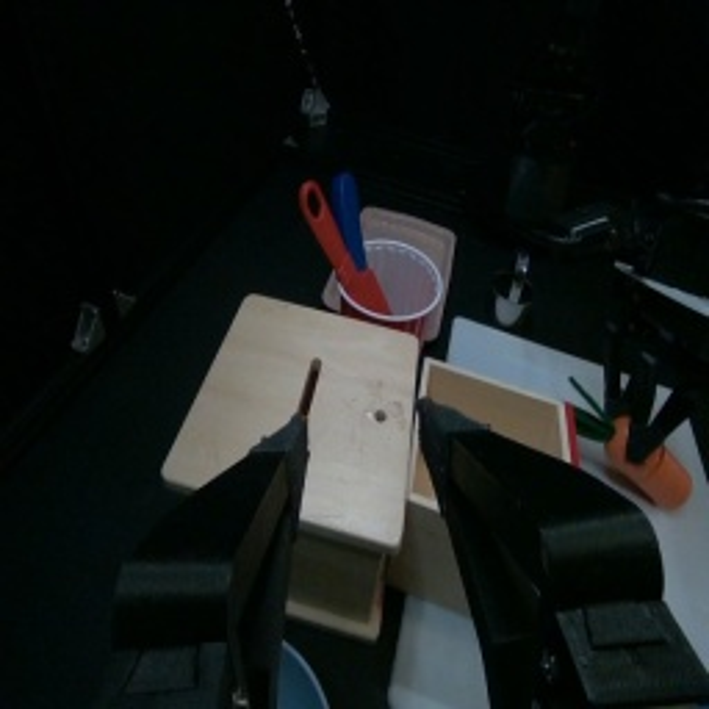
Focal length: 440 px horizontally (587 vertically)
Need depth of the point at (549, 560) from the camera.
Looks like 7 centimeters.
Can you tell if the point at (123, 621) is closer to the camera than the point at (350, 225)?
Yep.
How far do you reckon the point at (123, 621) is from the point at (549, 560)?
Just about 7 centimeters.
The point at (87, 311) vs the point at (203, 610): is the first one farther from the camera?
Yep.
